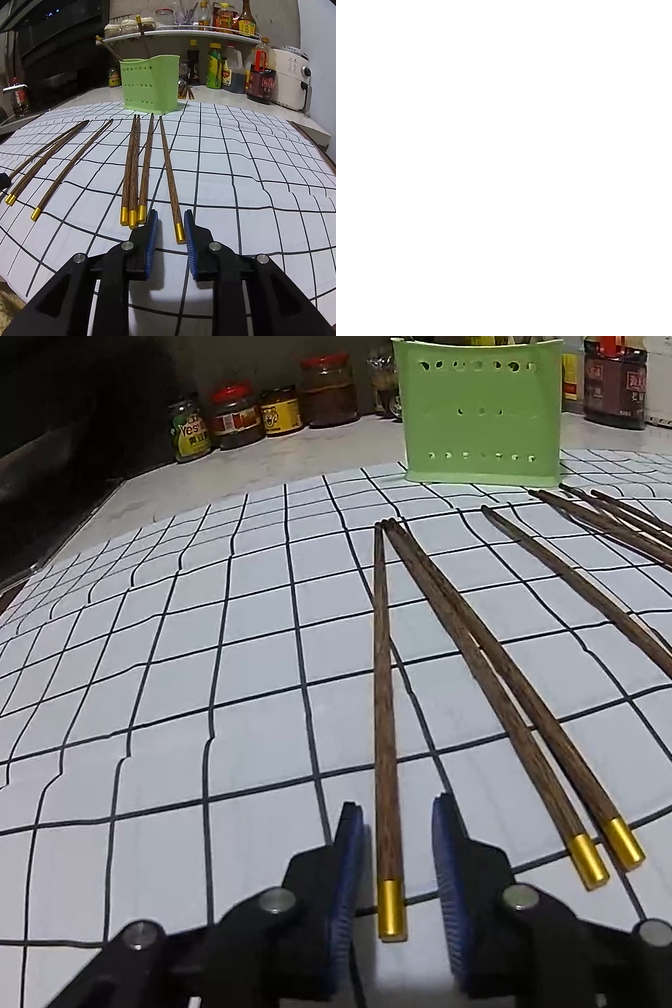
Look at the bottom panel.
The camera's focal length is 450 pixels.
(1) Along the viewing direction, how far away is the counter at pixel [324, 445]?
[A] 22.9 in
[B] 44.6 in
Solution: A
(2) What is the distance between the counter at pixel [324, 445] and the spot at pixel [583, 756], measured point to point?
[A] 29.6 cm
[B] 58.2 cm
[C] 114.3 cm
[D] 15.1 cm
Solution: B
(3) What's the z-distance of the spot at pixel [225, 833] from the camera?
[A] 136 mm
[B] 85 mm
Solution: A
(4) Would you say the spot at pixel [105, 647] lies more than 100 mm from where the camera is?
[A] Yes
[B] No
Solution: A
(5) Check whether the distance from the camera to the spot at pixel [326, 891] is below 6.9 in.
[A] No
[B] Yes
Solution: B
